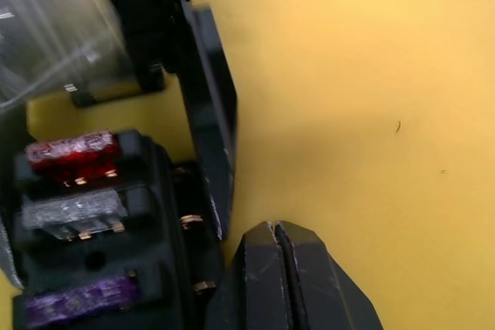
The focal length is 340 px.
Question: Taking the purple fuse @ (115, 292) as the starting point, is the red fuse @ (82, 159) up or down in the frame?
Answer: Up

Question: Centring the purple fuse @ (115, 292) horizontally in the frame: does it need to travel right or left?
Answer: Right

